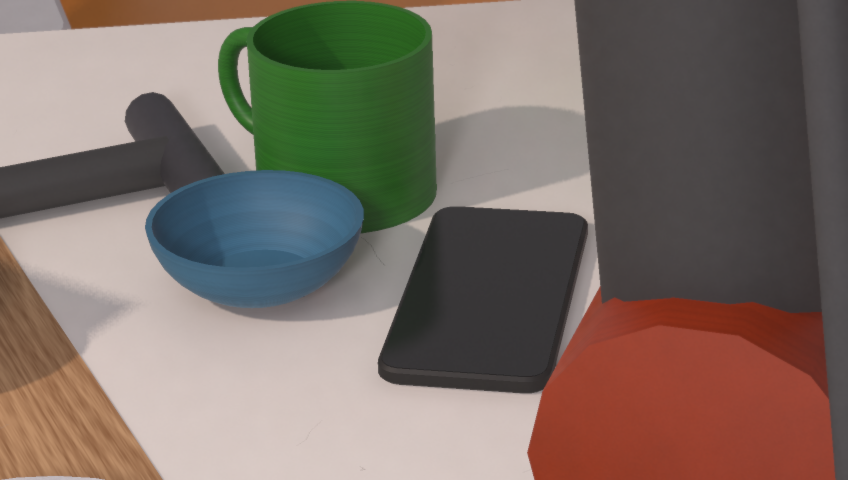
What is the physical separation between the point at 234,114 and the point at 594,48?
0.54m

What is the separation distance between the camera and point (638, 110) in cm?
59.0

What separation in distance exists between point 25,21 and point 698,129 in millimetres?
1391

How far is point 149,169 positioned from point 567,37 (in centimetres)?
29.0

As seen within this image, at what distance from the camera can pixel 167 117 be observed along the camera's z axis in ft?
3.64

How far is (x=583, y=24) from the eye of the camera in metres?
0.60

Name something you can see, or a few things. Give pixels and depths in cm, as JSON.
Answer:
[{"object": "mug", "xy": [342, 109], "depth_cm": 102.1}, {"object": "bowl", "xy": [255, 235], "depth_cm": 103.6}]

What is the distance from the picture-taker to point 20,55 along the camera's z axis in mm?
1257

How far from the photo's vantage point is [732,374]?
1.955 feet

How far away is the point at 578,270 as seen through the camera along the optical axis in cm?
100.8

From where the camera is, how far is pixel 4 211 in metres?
1.06

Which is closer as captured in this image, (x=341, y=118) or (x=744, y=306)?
(x=744, y=306)

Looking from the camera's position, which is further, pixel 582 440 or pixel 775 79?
pixel 582 440

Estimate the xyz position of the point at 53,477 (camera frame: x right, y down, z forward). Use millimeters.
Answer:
(-142, 91, 844)

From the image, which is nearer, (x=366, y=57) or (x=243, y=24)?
(x=366, y=57)

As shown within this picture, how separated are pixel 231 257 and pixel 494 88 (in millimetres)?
232

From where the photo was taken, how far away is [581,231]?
1.03m

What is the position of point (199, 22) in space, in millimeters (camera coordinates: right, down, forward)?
(-132, -127, 1293)
